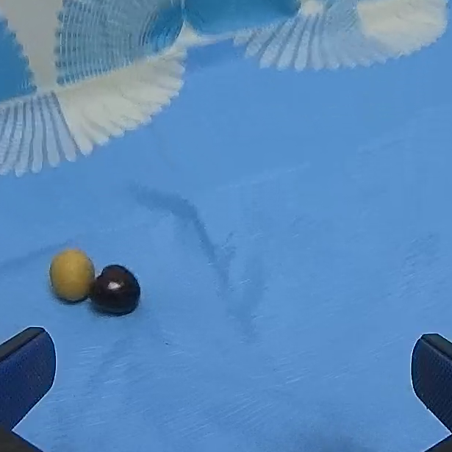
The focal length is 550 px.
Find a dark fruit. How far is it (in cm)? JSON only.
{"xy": [115, 293], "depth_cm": 28.7}
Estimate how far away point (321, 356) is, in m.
0.248
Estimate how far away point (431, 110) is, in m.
0.405
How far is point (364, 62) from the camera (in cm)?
48.0
